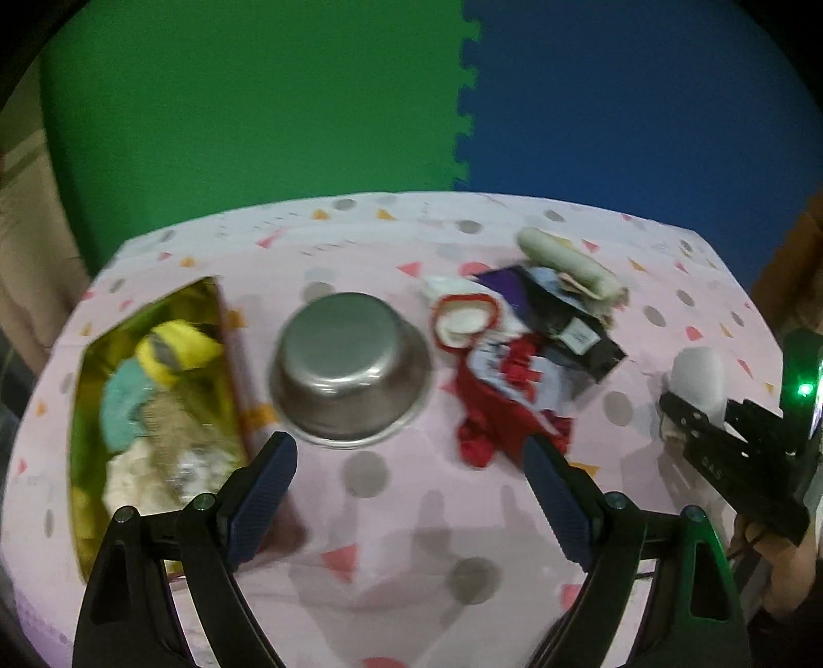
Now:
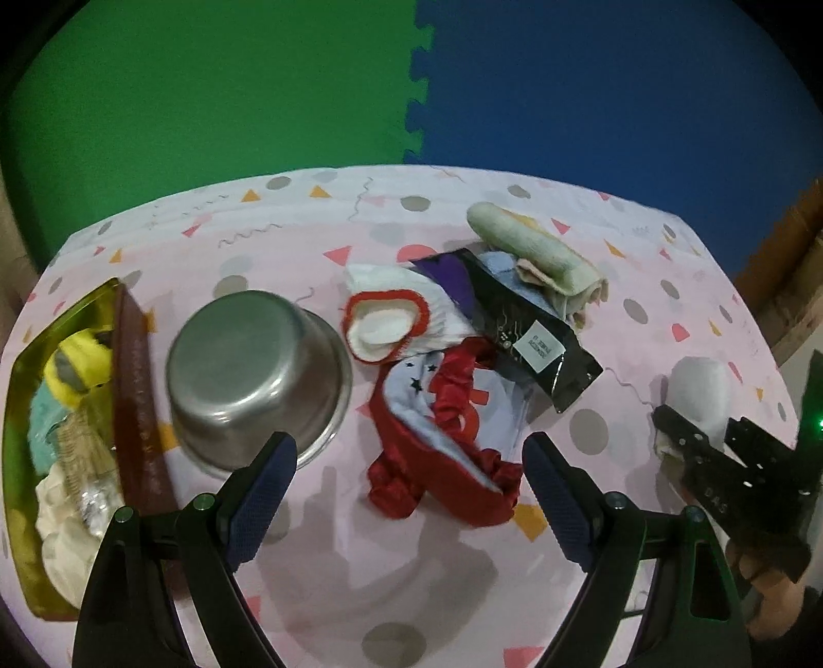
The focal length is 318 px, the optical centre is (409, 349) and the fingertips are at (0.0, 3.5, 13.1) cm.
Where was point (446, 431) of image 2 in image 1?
[516, 397]
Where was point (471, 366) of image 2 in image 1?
[530, 351]
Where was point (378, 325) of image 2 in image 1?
[461, 320]
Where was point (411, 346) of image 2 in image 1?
[484, 337]
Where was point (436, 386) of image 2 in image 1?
[506, 367]
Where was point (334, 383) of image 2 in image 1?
[421, 367]
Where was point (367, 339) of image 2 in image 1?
[454, 330]
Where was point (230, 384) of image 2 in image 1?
[340, 364]
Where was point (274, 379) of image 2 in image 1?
[378, 360]
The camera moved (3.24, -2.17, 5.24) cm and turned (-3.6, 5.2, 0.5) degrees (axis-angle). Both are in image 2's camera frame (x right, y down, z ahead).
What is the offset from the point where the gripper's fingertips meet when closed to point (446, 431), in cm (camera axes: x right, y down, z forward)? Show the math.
Match in image 1: (516, 397)
Lens distortion: small
Without the rotation = (516, 397) rotated by (3.6, -5.2, -0.5) degrees = (484, 375)
Shift in y = 375 - 431 = -56 px
Pixels from centre = 375 - 349 = 26 px
Depth = (focal length * move down - pixels from centre * move ahead) / shift = (318 * (-2.17) - 26 * 5.24) / (-56) = (-690.06 - 136.24) / (-56) = -826.3 / (-56) = 14.8 cm
Right of the camera = (x - centre x) * depth / focal length = (446 - 409) * 14.8 / 318 = 1.7 cm
Down from the camera = (y - centre y) * depth / focal length = (431 - 349) * 14.8 / 318 = 3.8 cm
From the fingertips = (right, down, depth) - fingertips = (1.7, 3.8, 14.8) - (0.0, 3.5, 13.1) = (1.7, 0.3, 1.7) cm
If I closed now, would that point be between the fingertips? no
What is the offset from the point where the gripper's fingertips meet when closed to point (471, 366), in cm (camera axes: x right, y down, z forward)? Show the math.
Match in image 1: (530, 351)
Lens distortion: small
Without the rotation = (530, 351) rotated by (3.6, -5.2, -0.5) degrees = (498, 330)
Shift in y = 330 - 366 = -36 px
Pixels from centre = 330 - 349 = -19 px
Depth = (focal length * move down - pixels from centre * move ahead) / shift = (318 * (-2.17) - (-19) * 5.24) / (-36) = (-690.06 - (-99.56)) / (-36) = -590.5 / (-36) = 16.4 cm
Right of the camera = (x - centre x) * depth / focal length = (471 - 409) * 16.4 / 318 = 3.2 cm
Down from the camera = (y - centre y) * depth / focal length = (366 - 349) * 16.4 / 318 = 0.9 cm
From the fingertips = (right, down, depth) - fingertips = (3.2, 0.9, 16.4) - (0.0, 3.5, 13.1) = (3.2, -2.6, 3.3) cm
If I closed now, would that point be between the fingertips? no
